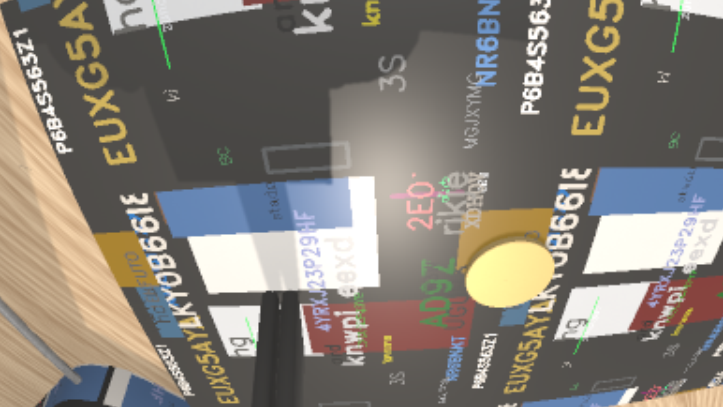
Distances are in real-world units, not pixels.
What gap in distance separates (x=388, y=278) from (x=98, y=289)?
9.0 centimetres

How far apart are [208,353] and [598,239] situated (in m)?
0.11

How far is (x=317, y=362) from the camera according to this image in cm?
14.0

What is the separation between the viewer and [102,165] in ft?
0.32

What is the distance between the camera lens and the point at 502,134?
9.4 centimetres

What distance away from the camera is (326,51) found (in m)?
0.08

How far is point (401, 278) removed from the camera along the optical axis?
118mm

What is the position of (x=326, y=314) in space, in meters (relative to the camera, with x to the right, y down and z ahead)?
(-0.009, 0.029, 0.126)

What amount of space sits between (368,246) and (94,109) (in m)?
0.07

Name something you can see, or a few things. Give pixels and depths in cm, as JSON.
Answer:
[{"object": "coin", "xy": [510, 272], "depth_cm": 11.5}, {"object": "book", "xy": [457, 143], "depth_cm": 9.6}]

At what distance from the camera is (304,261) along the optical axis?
0.11 m

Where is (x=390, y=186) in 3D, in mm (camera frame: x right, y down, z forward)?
(6, -3, 102)

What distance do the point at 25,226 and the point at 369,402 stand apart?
0.400ft

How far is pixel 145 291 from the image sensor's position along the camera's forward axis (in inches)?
4.75

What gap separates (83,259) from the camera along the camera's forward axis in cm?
12.9
